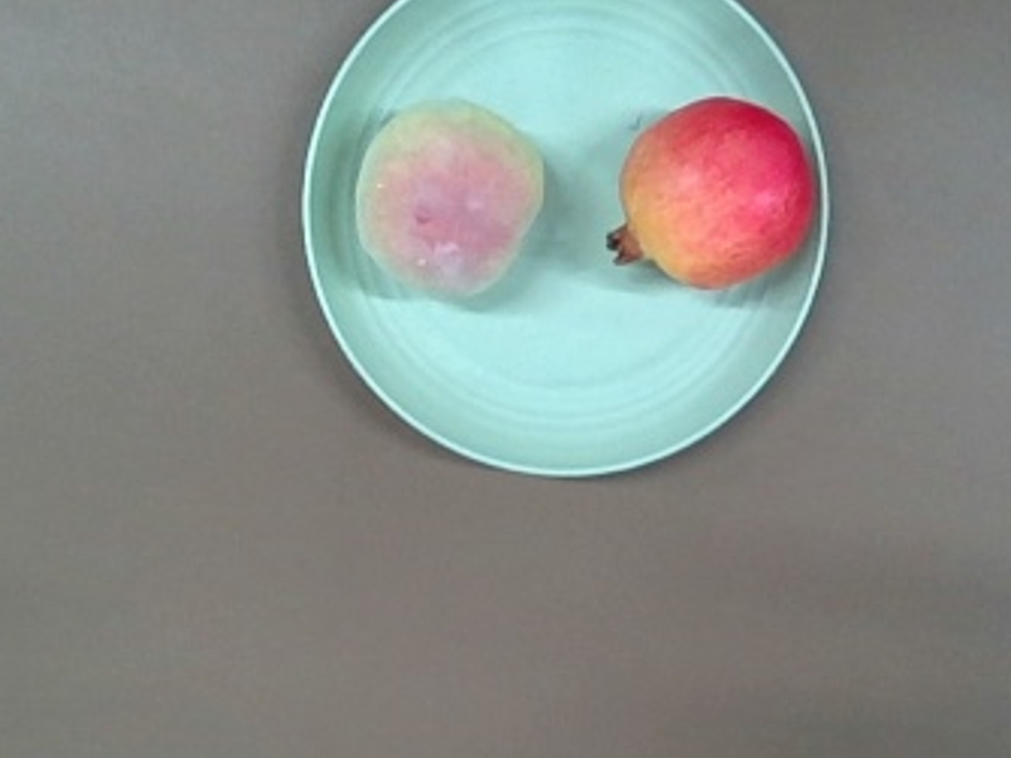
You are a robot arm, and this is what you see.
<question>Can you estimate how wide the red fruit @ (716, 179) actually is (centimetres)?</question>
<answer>7.8 centimetres</answer>
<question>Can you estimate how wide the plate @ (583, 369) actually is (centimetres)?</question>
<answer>22.9 centimetres</answer>
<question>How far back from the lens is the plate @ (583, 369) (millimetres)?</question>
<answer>535 millimetres</answer>
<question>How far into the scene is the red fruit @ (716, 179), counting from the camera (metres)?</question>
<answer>0.455 metres</answer>
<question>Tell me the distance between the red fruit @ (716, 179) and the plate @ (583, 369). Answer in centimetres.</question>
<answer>11.5 centimetres</answer>
